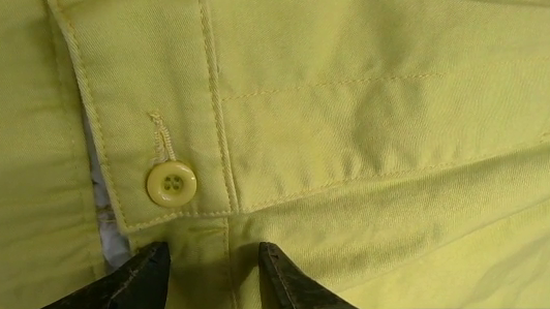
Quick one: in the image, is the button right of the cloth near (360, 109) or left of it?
left
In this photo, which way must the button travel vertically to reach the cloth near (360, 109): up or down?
up
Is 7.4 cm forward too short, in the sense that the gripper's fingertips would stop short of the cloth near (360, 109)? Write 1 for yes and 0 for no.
0
